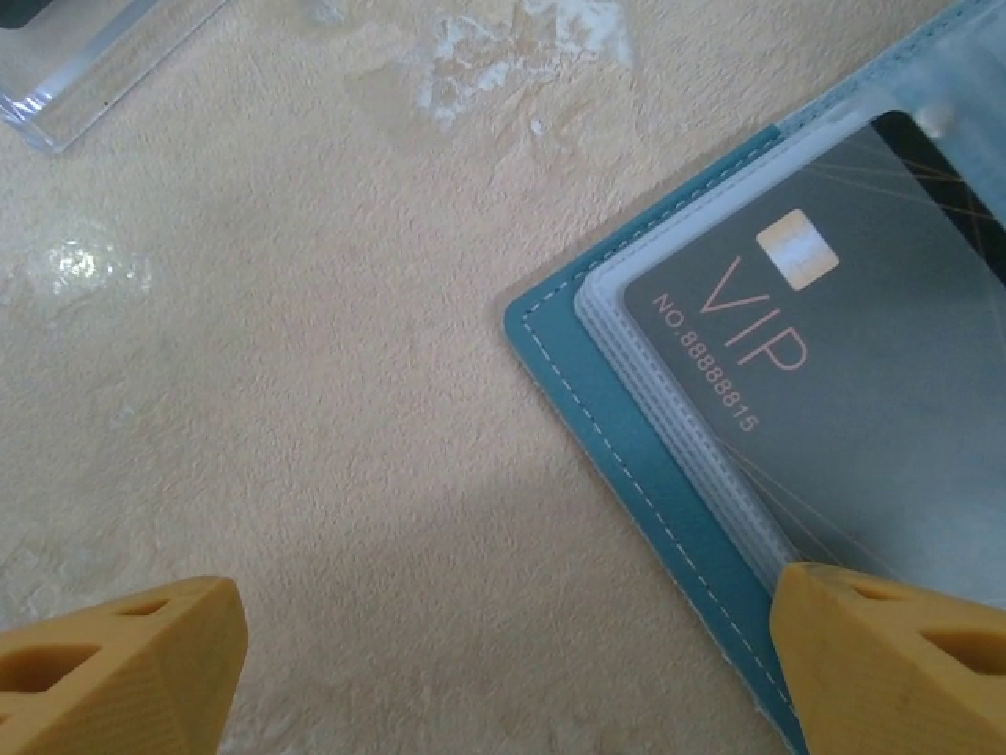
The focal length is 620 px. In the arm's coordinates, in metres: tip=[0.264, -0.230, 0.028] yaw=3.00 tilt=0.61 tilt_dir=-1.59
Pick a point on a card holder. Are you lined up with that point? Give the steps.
Card holder: pixel (645, 472)
Going straight down, the gripper lands at: (507, 582)
Offset right in the picture ≈ 0.023 m
Offset up in the picture ≈ 0.020 m
Picture right, in the arm's axes = (cos(yaw), sin(yaw)) = (cos(3.00), sin(3.00)) = (-0.990, 0.141)
Picture up, in the arm's axes = (-sin(yaw), cos(yaw)) = (-0.141, -0.990)
Move = offset right × picture right + offset up × picture up = 0.023 × (-0.990, 0.141) + 0.020 × (-0.141, -0.990) = (-0.026, -0.017) m
Target = tip + move = (0.264, -0.230) + (-0.026, -0.017) = (0.238, -0.247) m
Length of the move = √((-0.026)² + (-0.017)²) = 0.031 m
Lined up (within 0.02 m)? 0.031 ≥ 0.02, so no
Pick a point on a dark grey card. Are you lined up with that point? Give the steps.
Dark grey card: pixel (849, 409)
Going straight down, the gripper lands at: (507, 582)
Offset right in the picture ≈ 0.053 m
Offset up in the picture ≈ 0.029 m
Picture right, in the arm's axes = (cos(yaw), sin(yaw)) = (cos(3.00), sin(3.00)) = (-0.990, 0.141)
Picture up, in the arm's axes = (-sin(yaw), cos(yaw)) = (-0.141, -0.990)
Move = offset right × picture right + offset up × picture up = 0.053 × (-0.990, 0.141) + 0.029 × (-0.141, -0.990) = (-0.057, -0.021) m
Target = tip + move = (0.264, -0.230) + (-0.057, -0.021) = (0.207, -0.251) m
Length of the move = √((-0.057)² + (-0.021)²) = 0.061 m
Lined up (within 0.02 m)? 0.061 ≥ 0.02, so no
